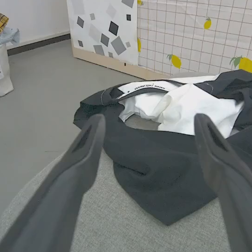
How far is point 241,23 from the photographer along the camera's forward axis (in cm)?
86.0

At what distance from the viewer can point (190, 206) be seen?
0.244m

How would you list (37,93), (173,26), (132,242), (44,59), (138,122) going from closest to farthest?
(132,242)
(138,122)
(173,26)
(37,93)
(44,59)

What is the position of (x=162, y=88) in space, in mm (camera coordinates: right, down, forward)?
(56, -59, 347)

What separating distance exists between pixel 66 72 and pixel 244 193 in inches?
59.71

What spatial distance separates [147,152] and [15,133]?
887 mm

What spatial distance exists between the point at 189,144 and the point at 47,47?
1877 millimetres

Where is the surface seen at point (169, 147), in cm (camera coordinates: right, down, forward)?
(5.4, 2.7, 28.5)

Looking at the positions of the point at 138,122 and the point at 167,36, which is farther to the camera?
the point at 167,36

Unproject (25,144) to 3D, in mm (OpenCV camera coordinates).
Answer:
(-405, 73, 954)

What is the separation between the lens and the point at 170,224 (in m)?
0.235

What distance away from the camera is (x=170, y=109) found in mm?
318

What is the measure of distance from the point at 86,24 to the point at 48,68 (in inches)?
15.79

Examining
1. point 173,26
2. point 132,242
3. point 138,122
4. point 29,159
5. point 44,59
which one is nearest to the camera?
point 132,242

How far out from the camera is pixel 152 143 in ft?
0.971

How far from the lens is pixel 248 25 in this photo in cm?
84.9

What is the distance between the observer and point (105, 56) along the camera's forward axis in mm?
1438

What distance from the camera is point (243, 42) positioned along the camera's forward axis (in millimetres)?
893

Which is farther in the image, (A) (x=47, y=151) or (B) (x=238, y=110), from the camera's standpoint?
(A) (x=47, y=151)

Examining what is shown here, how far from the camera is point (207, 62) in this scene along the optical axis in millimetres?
1033

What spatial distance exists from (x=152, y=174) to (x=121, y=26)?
3.768ft

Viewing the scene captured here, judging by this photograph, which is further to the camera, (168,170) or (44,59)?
(44,59)

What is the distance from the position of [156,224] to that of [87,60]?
4.884 ft
